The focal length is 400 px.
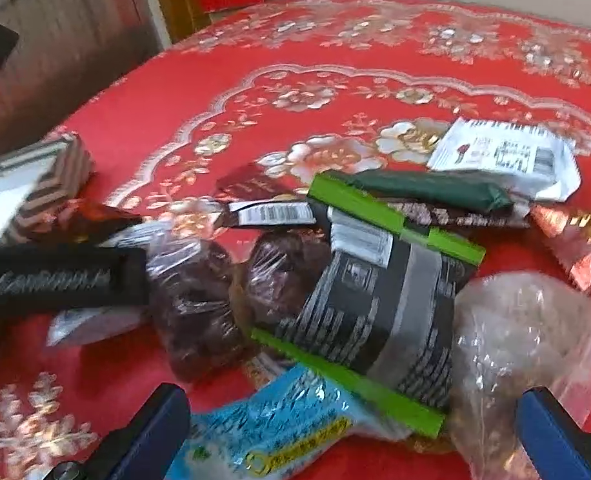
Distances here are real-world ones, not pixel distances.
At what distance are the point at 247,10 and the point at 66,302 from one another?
2.052ft

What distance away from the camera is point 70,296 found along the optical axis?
0.105 meters

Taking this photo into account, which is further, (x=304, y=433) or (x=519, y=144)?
(x=519, y=144)

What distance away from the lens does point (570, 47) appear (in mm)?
338

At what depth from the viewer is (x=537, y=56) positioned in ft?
1.050

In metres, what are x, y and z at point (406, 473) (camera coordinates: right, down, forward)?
(0.036, 0.079, 0.113)

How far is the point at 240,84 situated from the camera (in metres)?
0.348

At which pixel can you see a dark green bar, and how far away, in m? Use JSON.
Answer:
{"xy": [435, 188], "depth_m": 0.167}

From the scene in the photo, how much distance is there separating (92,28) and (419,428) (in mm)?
777

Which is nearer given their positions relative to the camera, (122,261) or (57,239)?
(122,261)

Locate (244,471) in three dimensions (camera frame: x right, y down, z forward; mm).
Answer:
(-19, 75, 114)

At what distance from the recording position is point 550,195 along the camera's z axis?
17.3 centimetres

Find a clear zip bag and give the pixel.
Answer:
(525, 352)

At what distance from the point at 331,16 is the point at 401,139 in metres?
0.328

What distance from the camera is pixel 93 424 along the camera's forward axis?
14.8 cm

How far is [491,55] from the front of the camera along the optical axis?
32.4 centimetres

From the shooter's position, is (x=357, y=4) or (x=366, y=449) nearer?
(x=366, y=449)

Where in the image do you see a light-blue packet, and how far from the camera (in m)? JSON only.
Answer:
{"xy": [260, 442], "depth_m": 0.117}

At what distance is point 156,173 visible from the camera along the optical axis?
0.880 ft

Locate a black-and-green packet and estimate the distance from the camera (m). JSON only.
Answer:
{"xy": [390, 307], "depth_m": 0.113}

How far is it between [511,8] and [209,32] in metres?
0.441

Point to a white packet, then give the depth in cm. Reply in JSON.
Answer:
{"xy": [506, 155], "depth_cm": 18.9}
